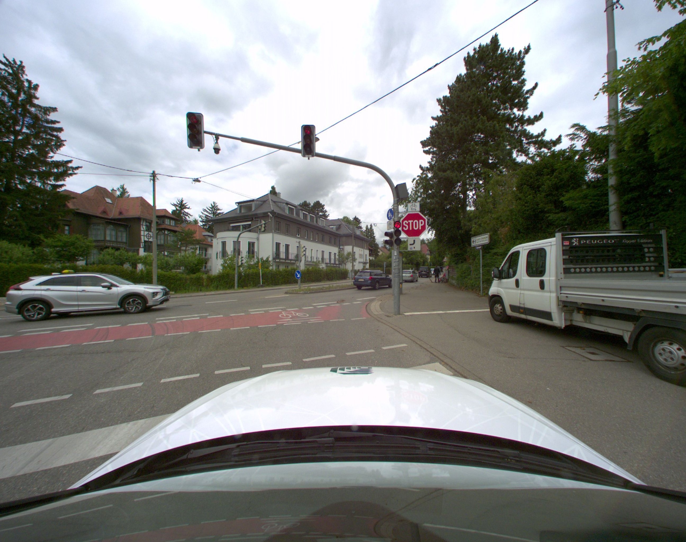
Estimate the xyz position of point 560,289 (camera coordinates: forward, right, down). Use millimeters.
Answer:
(5048, 4187, 389)

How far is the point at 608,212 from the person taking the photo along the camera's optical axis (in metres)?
6.95

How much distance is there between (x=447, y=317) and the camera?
8173 millimetres

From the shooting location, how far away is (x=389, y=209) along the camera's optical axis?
9374 millimetres

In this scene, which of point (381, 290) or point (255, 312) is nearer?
point (255, 312)

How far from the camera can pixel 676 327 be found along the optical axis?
325cm

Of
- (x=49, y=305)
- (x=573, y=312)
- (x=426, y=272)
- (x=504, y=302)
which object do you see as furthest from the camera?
(x=426, y=272)

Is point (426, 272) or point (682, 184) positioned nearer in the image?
point (682, 184)

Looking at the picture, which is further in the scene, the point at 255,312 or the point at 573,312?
the point at 255,312

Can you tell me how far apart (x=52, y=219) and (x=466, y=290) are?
4246 cm

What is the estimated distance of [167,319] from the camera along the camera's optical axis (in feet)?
28.0

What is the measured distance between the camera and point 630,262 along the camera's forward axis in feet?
16.5

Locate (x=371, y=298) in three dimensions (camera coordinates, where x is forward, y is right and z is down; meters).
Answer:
(13.82, 1.26, 1.56)

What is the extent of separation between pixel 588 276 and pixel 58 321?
1524cm

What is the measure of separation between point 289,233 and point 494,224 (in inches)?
1227

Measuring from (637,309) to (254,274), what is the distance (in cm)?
2765

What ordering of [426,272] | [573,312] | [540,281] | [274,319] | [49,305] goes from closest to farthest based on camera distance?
[573,312] → [540,281] → [274,319] → [49,305] → [426,272]

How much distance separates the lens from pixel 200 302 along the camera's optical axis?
13674mm

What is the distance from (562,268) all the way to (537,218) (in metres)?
5.44

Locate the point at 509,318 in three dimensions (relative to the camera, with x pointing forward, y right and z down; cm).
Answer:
(714, 448, 134)

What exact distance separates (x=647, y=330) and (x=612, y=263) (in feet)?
7.38

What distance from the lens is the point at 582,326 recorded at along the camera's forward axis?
16.9 feet

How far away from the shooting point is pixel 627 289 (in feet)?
12.4
